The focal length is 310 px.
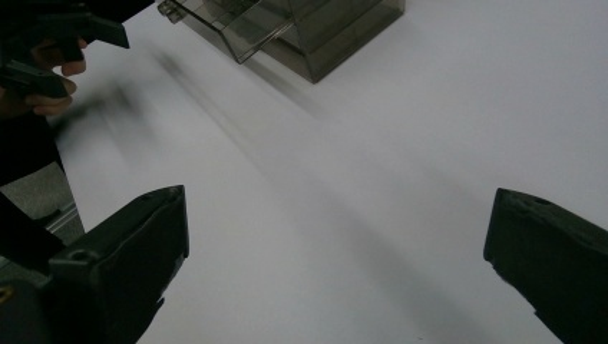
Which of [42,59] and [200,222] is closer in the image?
[200,222]

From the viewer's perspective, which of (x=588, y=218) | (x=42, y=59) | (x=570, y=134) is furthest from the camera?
(x=42, y=59)

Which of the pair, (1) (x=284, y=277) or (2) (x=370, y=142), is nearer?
(1) (x=284, y=277)

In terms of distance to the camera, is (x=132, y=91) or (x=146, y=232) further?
(x=132, y=91)

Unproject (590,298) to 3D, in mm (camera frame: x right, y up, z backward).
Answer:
(56, -25, -60)

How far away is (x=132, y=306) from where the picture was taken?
0.063 metres

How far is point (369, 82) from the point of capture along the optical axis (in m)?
0.296

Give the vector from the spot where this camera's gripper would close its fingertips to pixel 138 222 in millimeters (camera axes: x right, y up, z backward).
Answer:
(-44, -4, 46)

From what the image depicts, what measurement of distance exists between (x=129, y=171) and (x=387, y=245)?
270 millimetres

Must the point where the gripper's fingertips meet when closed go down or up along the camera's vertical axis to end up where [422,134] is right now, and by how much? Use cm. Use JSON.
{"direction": "up", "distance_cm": 3.7}

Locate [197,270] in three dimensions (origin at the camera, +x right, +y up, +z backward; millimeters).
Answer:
(-83, -77, -244)

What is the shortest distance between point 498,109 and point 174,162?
0.295 m

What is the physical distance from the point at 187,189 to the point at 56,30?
0.717ft

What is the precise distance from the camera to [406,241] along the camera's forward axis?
21.0cm

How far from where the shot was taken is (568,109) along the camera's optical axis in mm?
228

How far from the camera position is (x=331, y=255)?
22.0 centimetres

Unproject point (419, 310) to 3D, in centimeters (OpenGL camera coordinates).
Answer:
(7.0, -8.4, -18.7)

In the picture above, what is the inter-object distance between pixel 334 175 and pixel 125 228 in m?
0.199

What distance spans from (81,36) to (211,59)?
0.137 metres

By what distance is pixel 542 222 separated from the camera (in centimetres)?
6.9

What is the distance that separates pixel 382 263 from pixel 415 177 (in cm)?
6.9

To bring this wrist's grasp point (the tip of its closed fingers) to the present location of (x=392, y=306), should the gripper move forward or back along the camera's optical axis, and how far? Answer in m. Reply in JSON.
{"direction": "forward", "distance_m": 0.080}

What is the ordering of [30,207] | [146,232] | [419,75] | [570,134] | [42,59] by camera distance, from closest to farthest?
[146,232] → [570,134] → [419,75] → [42,59] → [30,207]

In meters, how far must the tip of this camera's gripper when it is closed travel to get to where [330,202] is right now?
0.131

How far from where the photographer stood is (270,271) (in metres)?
0.227

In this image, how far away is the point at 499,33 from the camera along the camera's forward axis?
283mm

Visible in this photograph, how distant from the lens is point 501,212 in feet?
0.261
